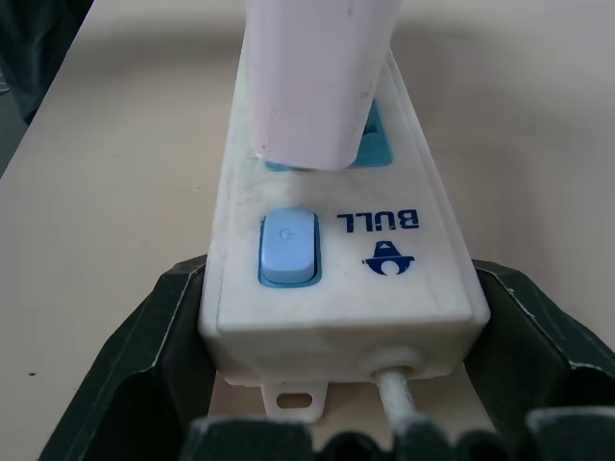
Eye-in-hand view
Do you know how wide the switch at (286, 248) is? around 11 millimeters
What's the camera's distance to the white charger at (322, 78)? around 70 millimeters
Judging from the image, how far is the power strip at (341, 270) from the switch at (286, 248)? around 12 millimeters
